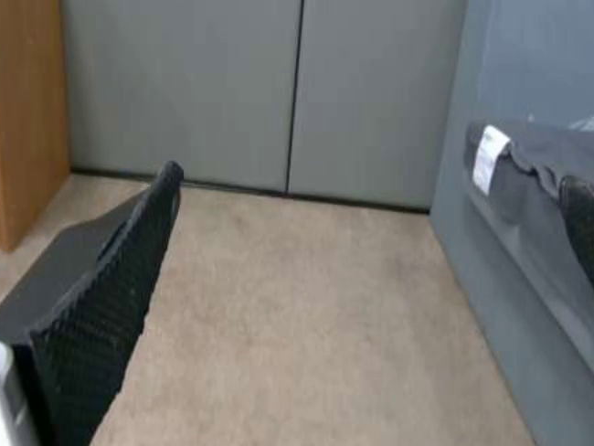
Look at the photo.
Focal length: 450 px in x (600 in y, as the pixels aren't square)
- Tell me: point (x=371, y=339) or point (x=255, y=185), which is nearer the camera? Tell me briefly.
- Point (x=371, y=339), I think.
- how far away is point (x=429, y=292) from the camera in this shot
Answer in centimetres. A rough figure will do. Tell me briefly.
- Roughly 96 centimetres.
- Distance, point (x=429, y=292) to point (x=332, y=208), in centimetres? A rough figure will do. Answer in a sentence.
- My estimate is 34 centimetres.
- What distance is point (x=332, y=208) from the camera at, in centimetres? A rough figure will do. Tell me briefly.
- 120 centimetres, roughly.
